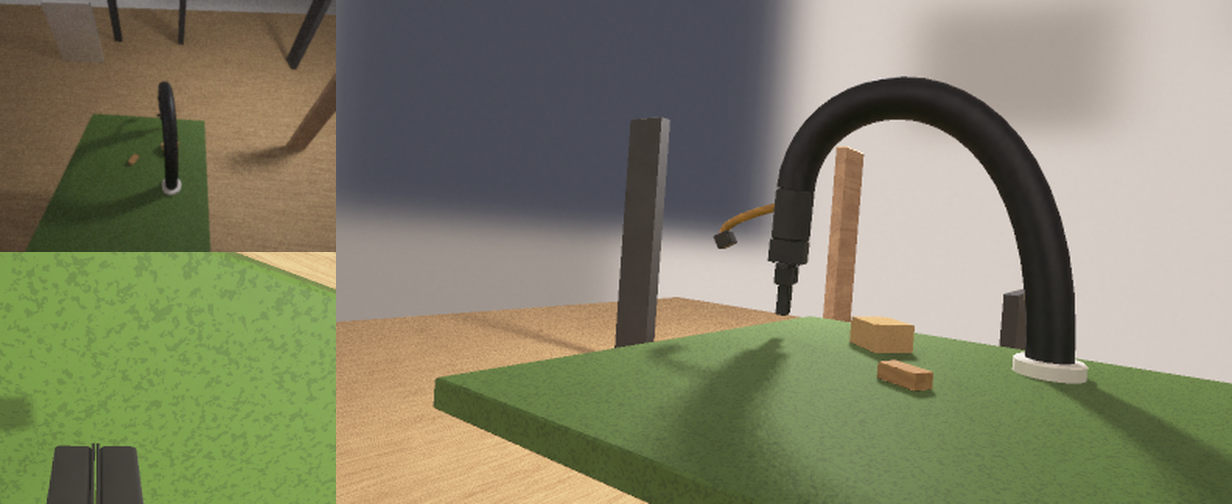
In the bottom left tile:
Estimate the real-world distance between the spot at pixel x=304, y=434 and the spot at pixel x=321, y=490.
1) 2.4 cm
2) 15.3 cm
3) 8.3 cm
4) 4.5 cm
4)
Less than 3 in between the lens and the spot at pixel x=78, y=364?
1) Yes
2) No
2)
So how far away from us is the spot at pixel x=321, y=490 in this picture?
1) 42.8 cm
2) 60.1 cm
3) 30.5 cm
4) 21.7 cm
4)
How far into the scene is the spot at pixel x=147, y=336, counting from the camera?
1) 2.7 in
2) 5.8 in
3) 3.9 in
2)
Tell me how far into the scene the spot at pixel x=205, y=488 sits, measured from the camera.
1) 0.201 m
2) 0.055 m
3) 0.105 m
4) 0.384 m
1)
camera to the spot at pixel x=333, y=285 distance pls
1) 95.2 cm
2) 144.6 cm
1)
